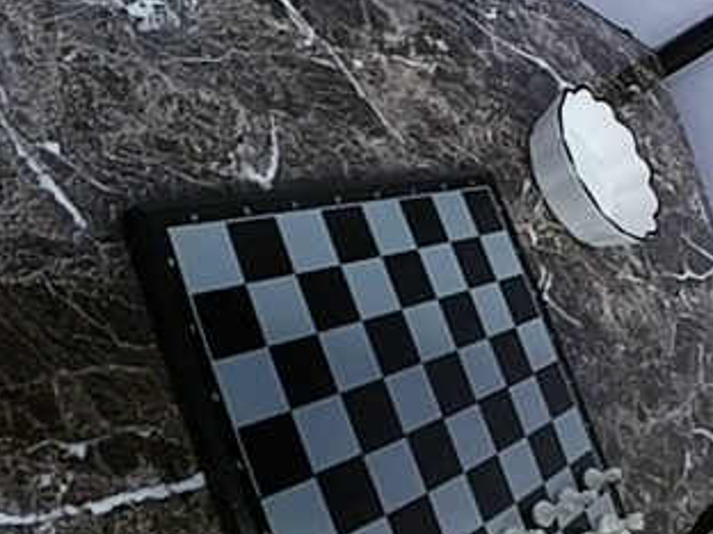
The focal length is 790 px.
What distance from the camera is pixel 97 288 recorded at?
33.5cm

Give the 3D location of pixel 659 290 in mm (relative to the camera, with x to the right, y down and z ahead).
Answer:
(278, 26, 688)

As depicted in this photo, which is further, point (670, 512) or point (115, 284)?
point (670, 512)

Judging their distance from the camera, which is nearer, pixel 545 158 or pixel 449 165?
pixel 449 165

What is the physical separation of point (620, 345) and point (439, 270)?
22.3 centimetres

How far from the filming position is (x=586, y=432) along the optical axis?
1.659ft

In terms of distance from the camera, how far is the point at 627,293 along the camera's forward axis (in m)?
0.64

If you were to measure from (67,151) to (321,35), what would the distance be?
0.708ft

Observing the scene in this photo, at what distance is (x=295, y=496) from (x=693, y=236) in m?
0.61

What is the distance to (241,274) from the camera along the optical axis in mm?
369

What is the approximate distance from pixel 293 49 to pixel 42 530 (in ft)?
1.06

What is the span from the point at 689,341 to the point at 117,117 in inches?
21.96

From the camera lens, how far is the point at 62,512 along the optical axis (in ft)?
0.95

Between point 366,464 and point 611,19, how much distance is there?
74.3cm

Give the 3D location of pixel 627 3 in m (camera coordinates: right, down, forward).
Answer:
(0.336, -0.317, 0.886)

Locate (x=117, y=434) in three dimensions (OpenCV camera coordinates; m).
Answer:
(-0.100, 0.072, 0.318)

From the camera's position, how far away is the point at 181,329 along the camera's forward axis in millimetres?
339

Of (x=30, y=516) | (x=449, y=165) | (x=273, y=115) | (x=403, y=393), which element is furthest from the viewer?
(x=449, y=165)

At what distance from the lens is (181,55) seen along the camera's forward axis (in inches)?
16.37

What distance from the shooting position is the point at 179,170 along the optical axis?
38.9cm

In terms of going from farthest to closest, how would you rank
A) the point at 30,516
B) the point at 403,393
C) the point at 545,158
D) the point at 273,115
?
the point at 545,158 > the point at 273,115 > the point at 403,393 > the point at 30,516

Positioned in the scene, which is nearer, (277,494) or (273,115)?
(277,494)

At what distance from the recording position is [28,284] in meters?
0.31
